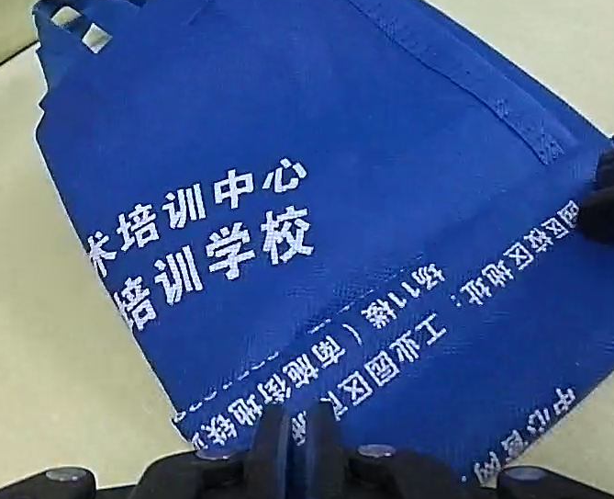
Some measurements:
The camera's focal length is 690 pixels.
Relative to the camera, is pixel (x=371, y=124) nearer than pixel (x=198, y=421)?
no
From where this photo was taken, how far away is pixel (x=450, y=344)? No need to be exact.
184 millimeters
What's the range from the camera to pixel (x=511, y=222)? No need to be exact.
198 millimeters
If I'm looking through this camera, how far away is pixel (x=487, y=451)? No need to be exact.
170 millimeters
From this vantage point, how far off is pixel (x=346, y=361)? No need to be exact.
186 millimeters
